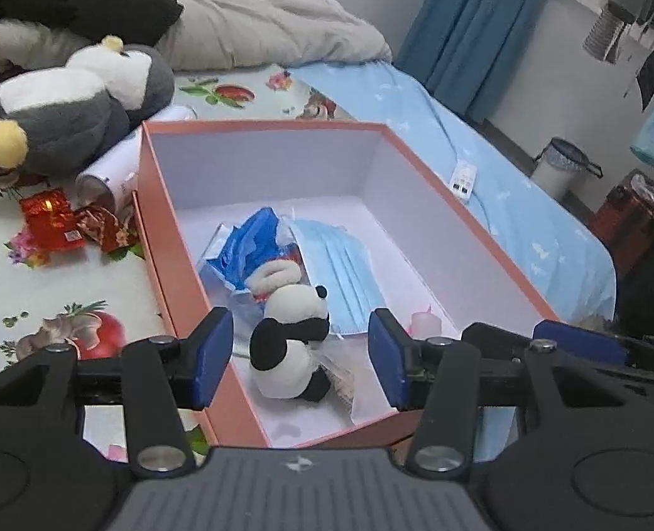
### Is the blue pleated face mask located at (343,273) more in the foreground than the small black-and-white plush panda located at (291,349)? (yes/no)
no

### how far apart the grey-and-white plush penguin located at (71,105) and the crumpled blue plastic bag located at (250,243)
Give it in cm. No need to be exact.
25 centimetres

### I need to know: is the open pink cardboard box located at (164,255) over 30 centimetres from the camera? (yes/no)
yes

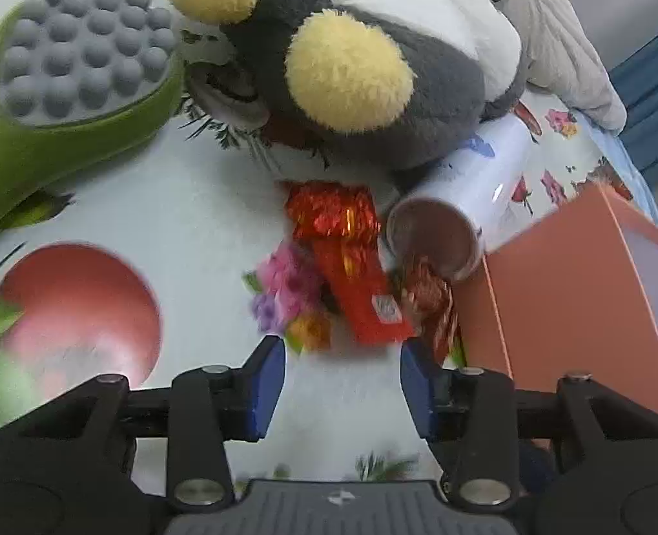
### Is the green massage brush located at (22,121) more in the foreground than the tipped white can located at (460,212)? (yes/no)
yes

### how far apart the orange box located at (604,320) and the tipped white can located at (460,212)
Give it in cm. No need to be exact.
10 centimetres

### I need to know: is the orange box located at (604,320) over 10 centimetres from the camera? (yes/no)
yes

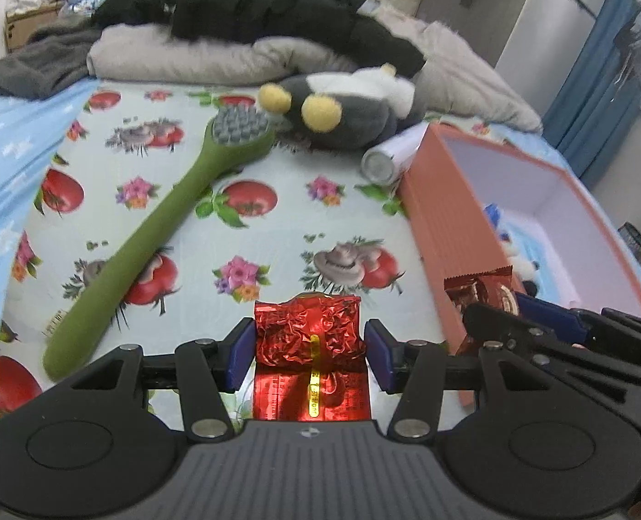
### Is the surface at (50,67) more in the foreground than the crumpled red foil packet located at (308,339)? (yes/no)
no

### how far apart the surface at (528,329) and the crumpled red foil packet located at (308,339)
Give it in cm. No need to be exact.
10 centimetres

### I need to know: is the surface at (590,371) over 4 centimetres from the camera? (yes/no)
yes

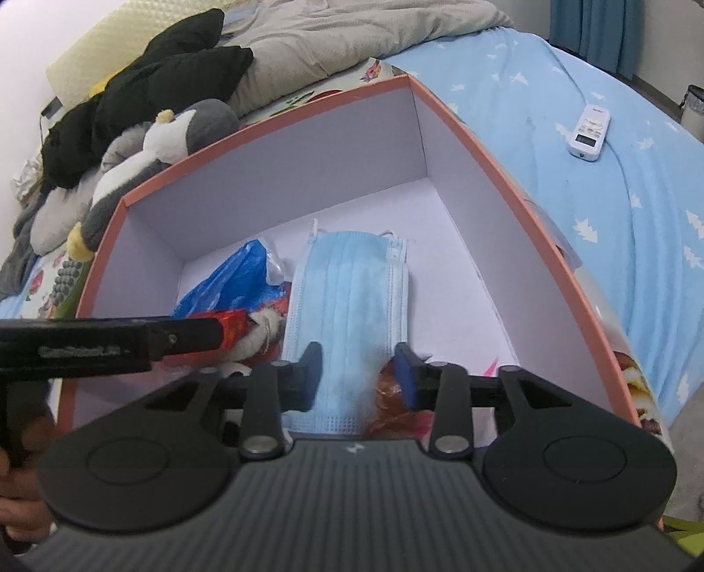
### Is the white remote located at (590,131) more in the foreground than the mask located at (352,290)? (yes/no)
no

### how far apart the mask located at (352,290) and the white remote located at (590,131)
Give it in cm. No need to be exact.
35 centimetres

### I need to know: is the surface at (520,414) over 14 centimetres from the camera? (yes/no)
no

